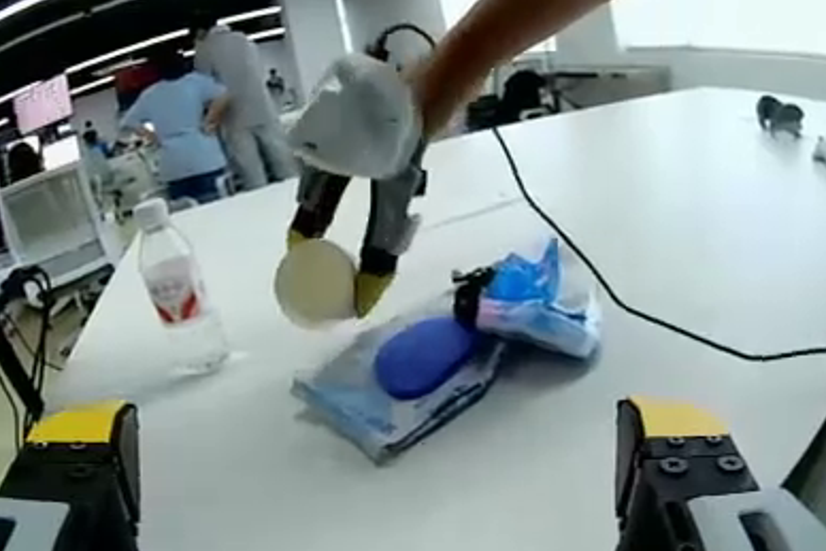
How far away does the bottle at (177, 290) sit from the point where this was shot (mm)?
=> The camera is 390 mm from the bottle at (177, 290).
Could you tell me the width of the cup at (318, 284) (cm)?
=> I'd estimate 6.5 cm.
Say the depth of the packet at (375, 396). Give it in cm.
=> Maybe 33.6 cm.
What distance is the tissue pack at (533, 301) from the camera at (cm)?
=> It's 33.1 cm away.
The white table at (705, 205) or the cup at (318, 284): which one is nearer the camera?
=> The cup, it seems.
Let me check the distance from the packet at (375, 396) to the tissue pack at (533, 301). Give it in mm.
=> Around 144 mm, point to point.
